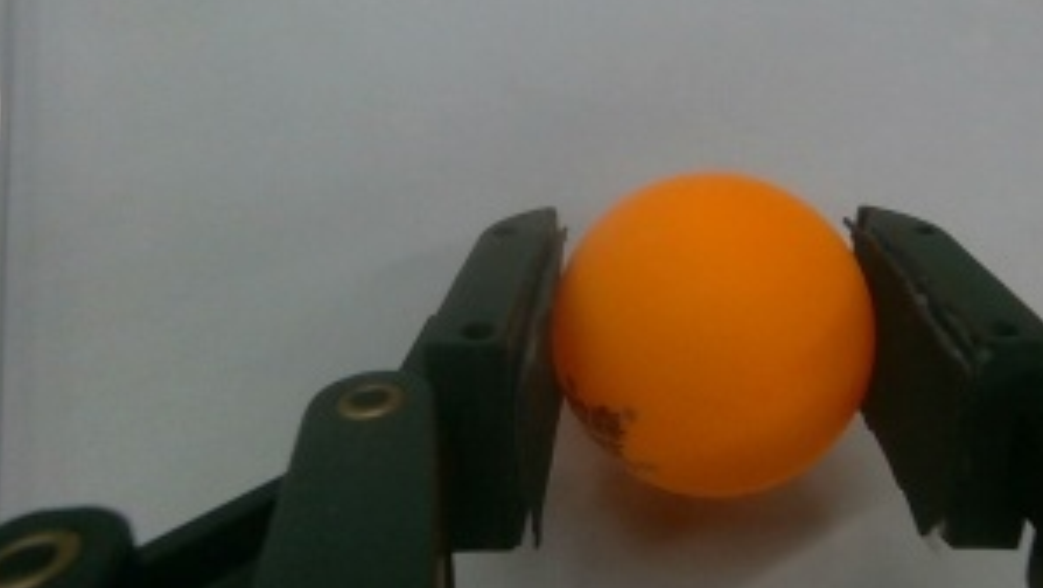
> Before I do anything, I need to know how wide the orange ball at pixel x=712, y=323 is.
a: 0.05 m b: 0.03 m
b
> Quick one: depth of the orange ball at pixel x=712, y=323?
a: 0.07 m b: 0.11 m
a
